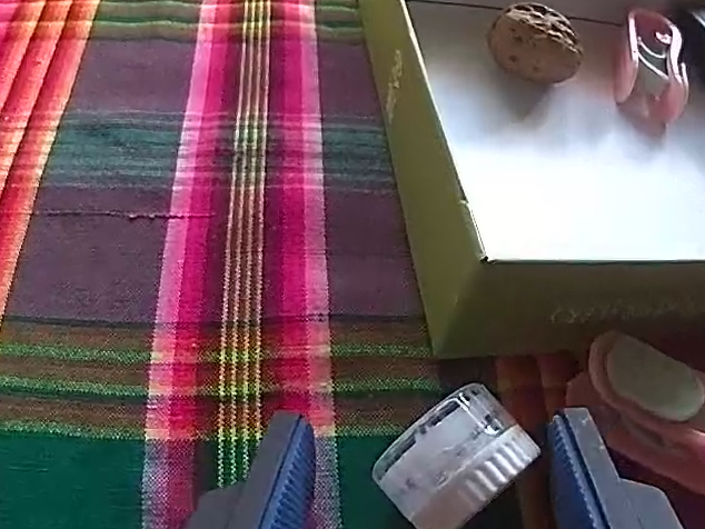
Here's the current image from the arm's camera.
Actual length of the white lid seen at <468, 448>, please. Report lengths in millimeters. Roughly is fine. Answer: 26 mm.
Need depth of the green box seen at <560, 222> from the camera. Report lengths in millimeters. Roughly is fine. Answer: 183 mm.
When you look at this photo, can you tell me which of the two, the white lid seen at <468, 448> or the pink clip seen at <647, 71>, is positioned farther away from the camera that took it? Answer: The pink clip.
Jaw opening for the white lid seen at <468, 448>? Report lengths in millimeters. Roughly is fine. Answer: 18 mm.
